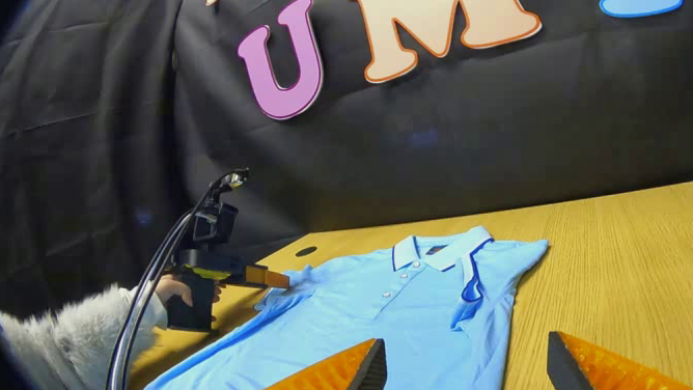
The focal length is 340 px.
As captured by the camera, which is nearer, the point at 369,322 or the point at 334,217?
the point at 369,322

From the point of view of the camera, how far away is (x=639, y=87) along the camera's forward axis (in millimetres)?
364

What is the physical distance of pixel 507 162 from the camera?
561mm

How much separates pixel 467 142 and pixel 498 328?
1.446ft

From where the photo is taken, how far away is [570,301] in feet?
0.807

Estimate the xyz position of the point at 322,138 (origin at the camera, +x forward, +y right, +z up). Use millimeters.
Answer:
(780, -63, 149)

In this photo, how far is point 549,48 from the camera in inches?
17.47

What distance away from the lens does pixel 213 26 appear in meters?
0.891

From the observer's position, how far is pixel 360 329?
13.74 inches

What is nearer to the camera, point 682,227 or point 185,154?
point 682,227

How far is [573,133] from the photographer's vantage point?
468 millimetres

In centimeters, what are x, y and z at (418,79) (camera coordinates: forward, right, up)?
(60.8, 12.8, 25.9)

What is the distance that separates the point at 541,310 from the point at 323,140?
636 mm

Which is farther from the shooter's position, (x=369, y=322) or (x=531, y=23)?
(x=531, y=23)

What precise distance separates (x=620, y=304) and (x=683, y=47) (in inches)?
20.49

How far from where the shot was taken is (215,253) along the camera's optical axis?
42.0cm

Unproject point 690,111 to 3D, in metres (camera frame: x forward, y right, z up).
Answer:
(0.314, 0.557, 0.176)

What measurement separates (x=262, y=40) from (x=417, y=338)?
2.772ft

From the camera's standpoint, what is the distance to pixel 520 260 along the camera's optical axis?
1.144ft

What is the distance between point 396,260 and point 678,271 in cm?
39.1

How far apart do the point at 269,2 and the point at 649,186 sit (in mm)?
1028

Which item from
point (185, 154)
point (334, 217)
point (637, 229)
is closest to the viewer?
point (637, 229)

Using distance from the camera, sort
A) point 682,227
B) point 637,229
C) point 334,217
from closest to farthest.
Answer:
point 682,227 < point 637,229 < point 334,217
